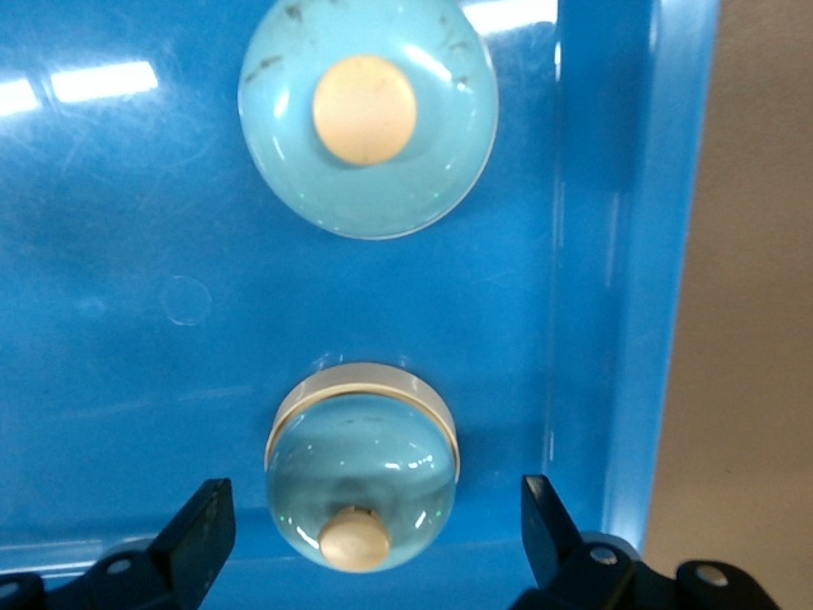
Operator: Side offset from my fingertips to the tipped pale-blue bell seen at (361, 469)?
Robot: Looks like 0.1 in to the left.
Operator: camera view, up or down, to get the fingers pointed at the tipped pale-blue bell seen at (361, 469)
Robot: Head up to aim at the tipped pale-blue bell seen at (361, 469).
